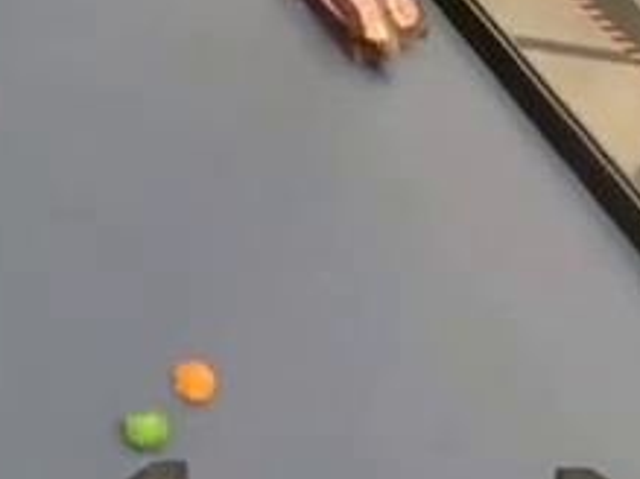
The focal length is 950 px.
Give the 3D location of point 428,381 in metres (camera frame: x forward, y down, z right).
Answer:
(0.402, 0.061, 0.046)

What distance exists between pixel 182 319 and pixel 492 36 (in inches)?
15.13

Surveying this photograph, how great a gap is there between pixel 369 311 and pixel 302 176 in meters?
0.08

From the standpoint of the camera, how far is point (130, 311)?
0.35m

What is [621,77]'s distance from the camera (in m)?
3.37

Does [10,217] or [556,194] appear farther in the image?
[556,194]

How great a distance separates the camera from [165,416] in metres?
0.32

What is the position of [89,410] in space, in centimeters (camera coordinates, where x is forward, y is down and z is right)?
(30.7, 5.7, -7.7)

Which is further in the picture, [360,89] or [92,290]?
[360,89]

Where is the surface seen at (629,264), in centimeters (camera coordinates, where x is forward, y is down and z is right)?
(57.0, 1.6, 18.4)

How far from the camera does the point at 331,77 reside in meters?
0.54

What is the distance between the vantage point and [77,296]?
339 mm

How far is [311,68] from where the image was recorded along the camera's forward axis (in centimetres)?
53.8

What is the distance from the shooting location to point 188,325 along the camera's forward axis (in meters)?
0.36

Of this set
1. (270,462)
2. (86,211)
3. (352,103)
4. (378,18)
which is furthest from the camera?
(378,18)

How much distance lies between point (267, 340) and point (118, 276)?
6.3cm

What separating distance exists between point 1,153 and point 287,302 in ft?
0.42

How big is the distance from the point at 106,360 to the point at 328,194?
0.560ft

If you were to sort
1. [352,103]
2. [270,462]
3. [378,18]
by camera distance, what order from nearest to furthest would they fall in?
[270,462], [352,103], [378,18]

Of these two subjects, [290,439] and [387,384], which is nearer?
[290,439]

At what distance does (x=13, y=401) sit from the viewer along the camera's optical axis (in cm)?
29.4

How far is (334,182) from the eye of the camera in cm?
47.2

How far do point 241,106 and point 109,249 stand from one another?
13.9 cm
